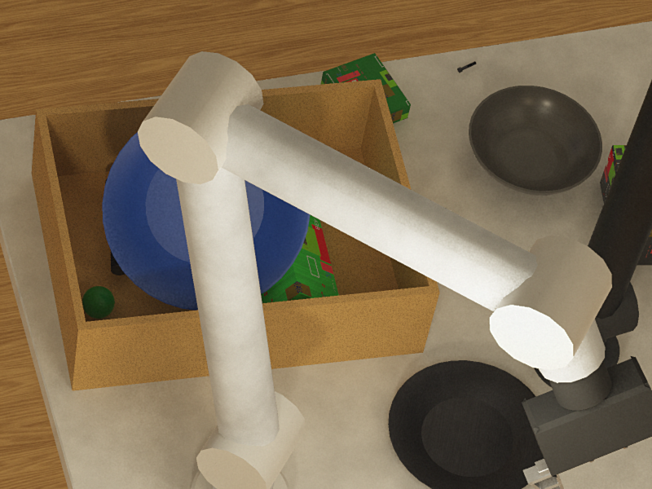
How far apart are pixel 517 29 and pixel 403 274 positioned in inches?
55.25

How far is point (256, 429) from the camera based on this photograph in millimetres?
2917

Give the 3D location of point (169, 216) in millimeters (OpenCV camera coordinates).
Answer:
(-172, -31, 3157)

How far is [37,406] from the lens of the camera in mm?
4067

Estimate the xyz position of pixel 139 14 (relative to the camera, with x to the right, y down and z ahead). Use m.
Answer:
(-0.292, -0.361, 4.509)

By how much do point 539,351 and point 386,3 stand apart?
81.40 inches

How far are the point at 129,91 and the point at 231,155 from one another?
6.061ft

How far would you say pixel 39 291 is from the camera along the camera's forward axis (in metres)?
3.226

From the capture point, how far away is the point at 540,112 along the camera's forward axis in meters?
3.445

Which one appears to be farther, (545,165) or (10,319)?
(10,319)

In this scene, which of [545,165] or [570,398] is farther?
[545,165]

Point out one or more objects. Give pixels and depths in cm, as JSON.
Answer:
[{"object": "plate", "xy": [464, 427], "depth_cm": 318.6}, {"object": "ball", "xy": [98, 301], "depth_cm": 318.3}]

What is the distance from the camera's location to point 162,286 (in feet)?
10.356

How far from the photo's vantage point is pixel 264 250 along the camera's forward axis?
3174mm

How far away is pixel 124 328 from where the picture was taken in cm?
307.4

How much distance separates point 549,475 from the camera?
269.5cm

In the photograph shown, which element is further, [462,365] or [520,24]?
[520,24]

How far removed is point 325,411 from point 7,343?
1.047 m
